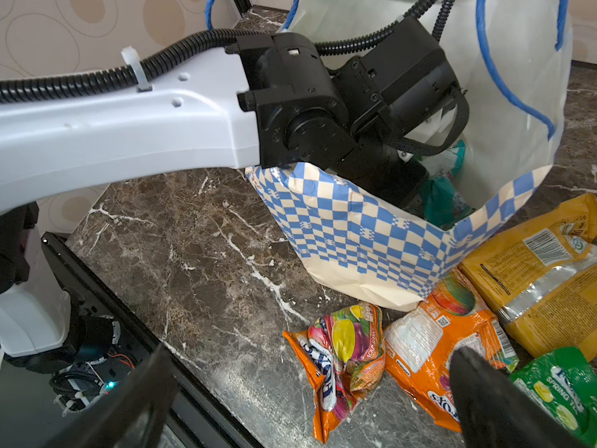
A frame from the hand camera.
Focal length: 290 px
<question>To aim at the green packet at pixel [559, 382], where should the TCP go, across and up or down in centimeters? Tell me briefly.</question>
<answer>Roughly 24.9 centimetres to the right and 19.3 centimetres down.</answer>
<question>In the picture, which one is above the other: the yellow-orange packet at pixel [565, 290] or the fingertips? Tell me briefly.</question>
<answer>The yellow-orange packet at pixel [565, 290] appears above the fingertips in the picture.</answer>
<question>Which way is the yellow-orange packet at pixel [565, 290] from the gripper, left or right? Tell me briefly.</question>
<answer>Right, that's it.</answer>
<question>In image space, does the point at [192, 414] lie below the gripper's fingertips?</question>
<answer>Yes.</answer>
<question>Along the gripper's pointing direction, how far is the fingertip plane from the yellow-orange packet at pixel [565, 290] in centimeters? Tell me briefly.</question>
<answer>About 19.5 centimetres along the axis.</answer>
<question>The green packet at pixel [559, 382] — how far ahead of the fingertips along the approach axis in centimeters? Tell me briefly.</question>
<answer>Roughly 12.3 centimetres.</answer>
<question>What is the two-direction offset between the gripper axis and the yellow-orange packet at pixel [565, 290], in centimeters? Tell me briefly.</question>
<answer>Move 29.2 centimetres to the right and 14.6 centimetres down.</answer>
